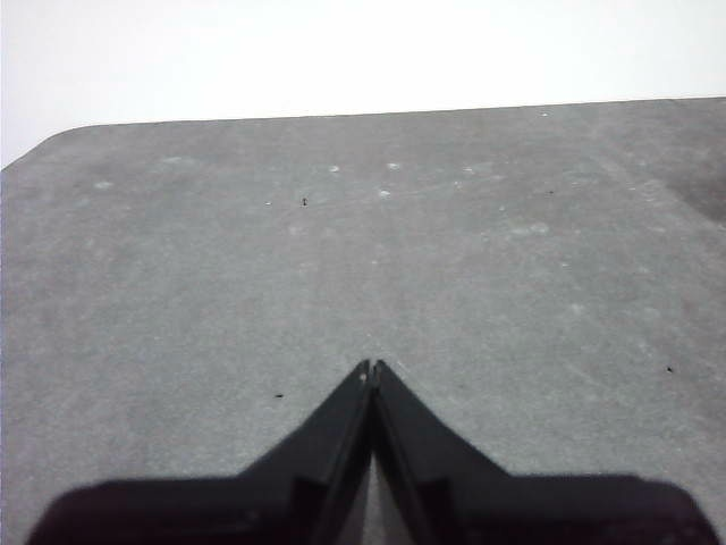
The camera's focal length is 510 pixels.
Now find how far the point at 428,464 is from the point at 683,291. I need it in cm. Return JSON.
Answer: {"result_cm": 33.6}
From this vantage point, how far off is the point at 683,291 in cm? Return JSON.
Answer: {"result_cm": 35.0}
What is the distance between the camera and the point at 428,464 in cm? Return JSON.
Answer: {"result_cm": 8.2}
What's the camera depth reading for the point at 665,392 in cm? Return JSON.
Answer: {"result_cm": 27.4}
